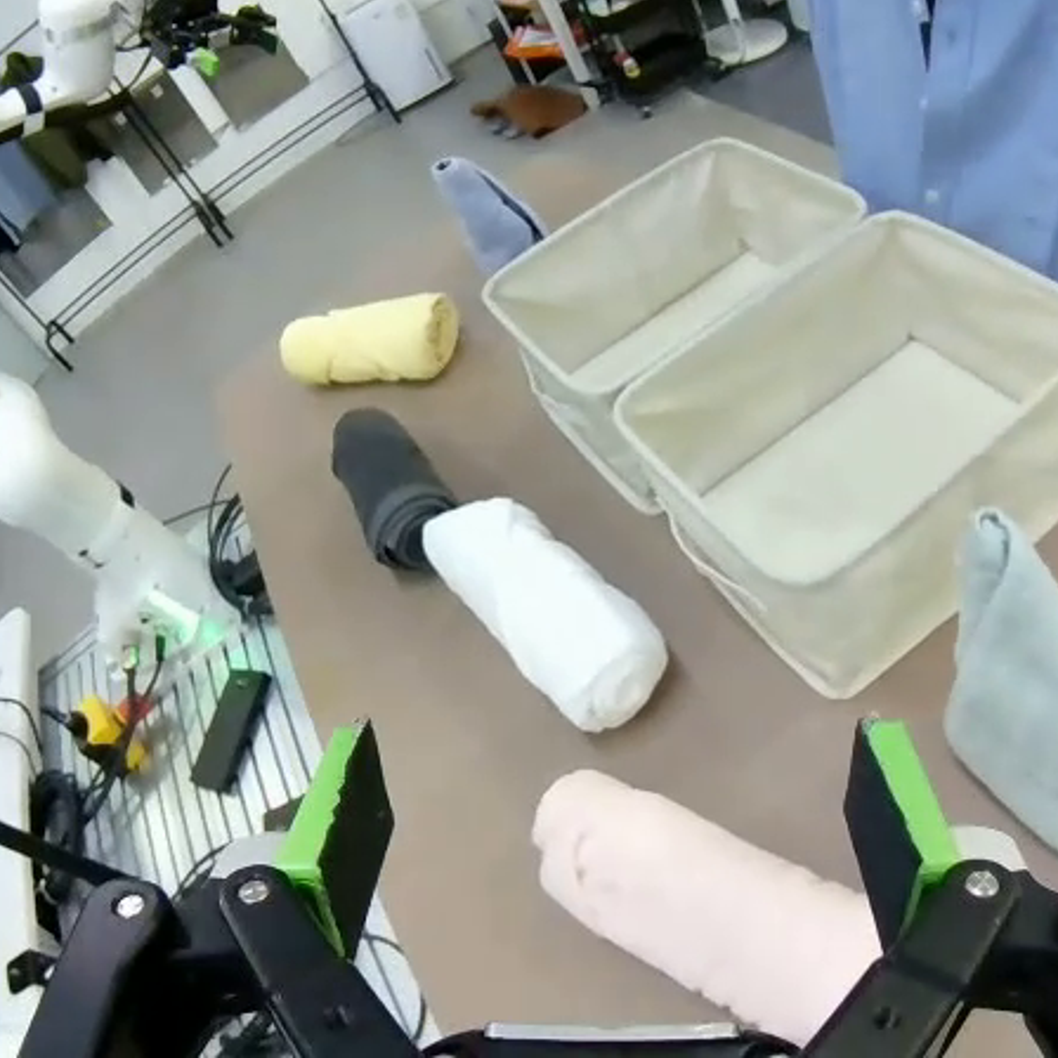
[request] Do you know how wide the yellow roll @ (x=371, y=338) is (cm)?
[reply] ~8.7 cm
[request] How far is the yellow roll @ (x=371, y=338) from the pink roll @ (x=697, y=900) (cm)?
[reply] ~68.4 cm
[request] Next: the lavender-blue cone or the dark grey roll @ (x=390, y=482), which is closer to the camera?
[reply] the dark grey roll
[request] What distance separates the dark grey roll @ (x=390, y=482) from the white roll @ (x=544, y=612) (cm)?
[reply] ~22.0 cm
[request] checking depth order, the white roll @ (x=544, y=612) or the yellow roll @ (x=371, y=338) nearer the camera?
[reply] the white roll
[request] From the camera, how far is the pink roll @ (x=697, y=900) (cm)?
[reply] ~43.1 cm
